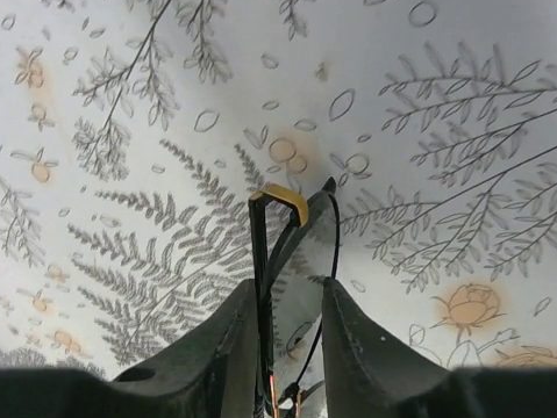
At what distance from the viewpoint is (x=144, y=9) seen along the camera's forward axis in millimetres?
138

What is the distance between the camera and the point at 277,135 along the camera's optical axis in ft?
0.475

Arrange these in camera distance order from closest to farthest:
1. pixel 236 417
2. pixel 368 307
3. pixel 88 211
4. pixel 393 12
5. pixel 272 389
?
1. pixel 236 417
2. pixel 393 12
3. pixel 272 389
4. pixel 368 307
5. pixel 88 211

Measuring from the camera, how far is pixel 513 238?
13.6cm

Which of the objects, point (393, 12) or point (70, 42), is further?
point (70, 42)

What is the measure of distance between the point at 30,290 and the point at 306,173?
171 millimetres

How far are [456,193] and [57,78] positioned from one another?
0.453ft

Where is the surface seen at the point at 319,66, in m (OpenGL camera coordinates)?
(0.012, 0.040, -0.130)

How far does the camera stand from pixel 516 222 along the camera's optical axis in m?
0.133

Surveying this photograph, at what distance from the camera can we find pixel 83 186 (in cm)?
18.4

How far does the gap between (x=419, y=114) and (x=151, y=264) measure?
4.94 inches

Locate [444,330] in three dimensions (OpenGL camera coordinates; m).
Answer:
(0.061, -0.044, -0.162)

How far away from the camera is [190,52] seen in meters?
0.140

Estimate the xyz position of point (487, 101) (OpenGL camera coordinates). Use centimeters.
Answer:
(5.5, 2.8, -12.0)

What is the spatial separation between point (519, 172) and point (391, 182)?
0.036m

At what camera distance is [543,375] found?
32mm

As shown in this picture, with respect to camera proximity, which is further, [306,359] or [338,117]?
[306,359]

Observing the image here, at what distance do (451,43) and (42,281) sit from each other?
212 millimetres

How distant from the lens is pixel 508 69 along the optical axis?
114mm

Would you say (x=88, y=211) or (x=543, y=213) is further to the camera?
(x=88, y=211)

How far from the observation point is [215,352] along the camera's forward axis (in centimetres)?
8.5

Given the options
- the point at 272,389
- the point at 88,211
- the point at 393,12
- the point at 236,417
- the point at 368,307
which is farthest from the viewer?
the point at 88,211

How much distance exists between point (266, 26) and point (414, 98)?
4.5 cm
